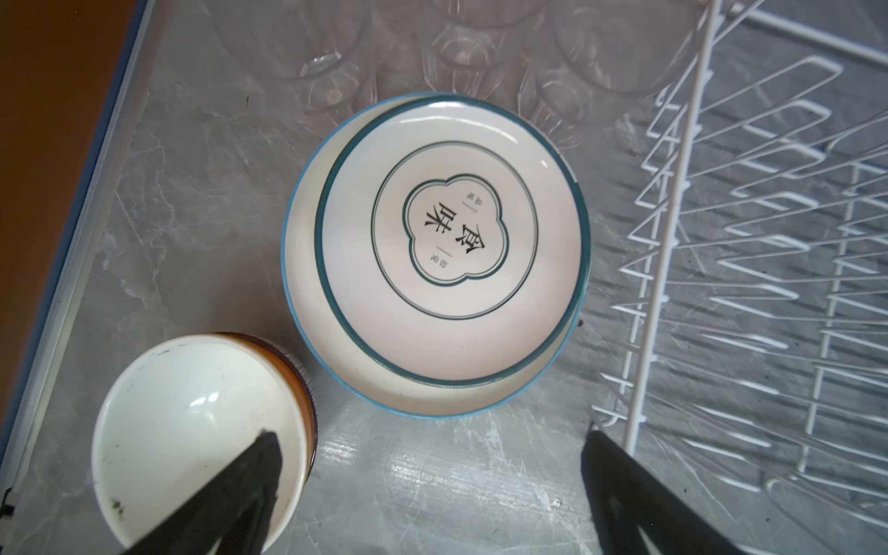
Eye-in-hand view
Distance from the fingertips to the dish rack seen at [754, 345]: 31 centimetres.
